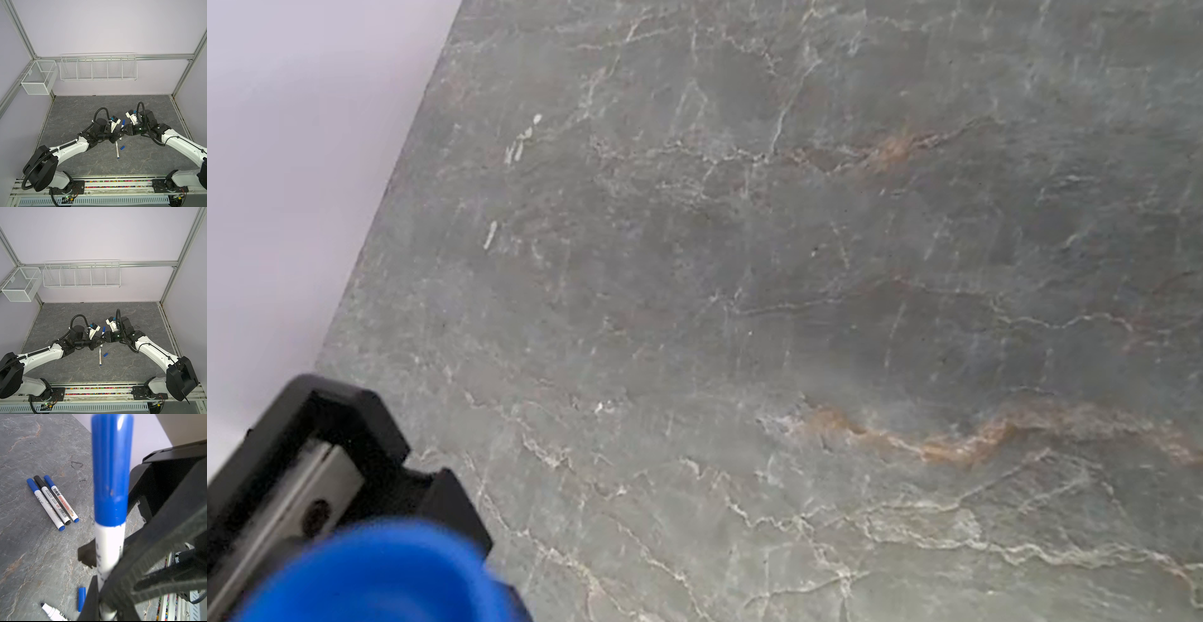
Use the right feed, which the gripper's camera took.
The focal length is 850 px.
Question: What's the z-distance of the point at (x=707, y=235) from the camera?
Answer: about 38.4 centimetres

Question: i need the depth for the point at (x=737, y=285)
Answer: about 36.3 centimetres

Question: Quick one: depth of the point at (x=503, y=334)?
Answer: about 47.6 centimetres

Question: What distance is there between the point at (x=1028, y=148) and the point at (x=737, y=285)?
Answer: about 12.5 centimetres

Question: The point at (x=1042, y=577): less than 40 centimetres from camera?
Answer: yes

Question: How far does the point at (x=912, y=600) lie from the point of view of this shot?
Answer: about 26.8 centimetres

